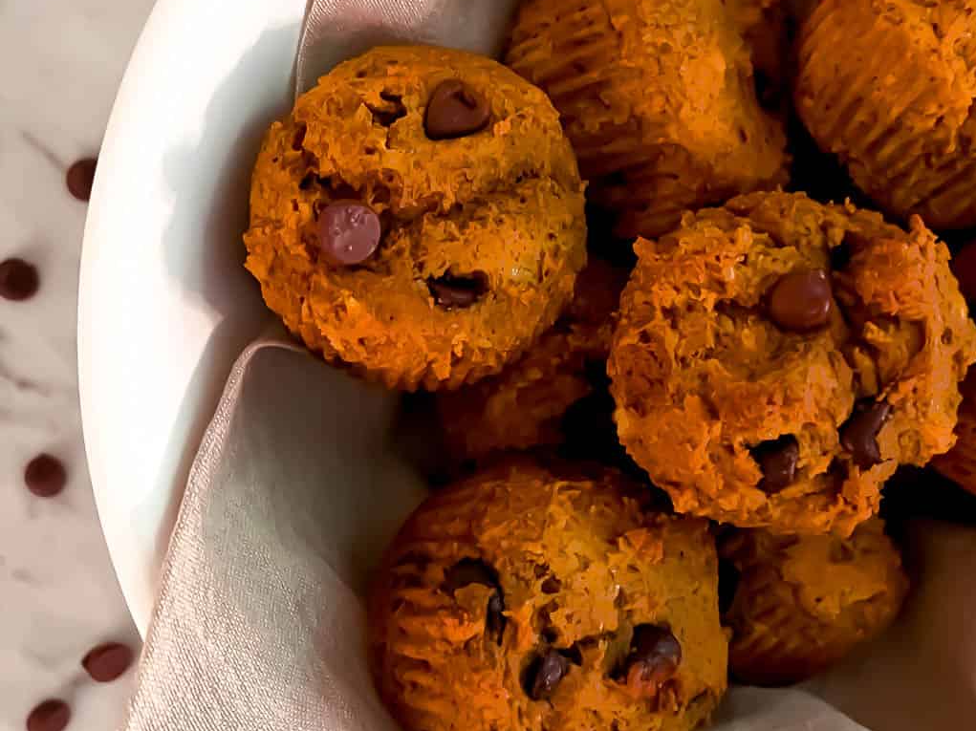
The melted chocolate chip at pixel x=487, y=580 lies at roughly 31.5 cm from the camera.
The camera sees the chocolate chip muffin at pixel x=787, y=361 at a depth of 30.4 cm.
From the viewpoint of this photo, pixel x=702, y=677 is 32.8 cm away.
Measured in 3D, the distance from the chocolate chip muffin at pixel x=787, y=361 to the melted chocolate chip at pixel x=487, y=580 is 6.5 cm.
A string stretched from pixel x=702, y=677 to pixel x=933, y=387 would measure 6.8 cm.
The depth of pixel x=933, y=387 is 30.8 cm.
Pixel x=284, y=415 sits 33.5 cm from the camera.
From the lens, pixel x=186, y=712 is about 29.5 cm away.
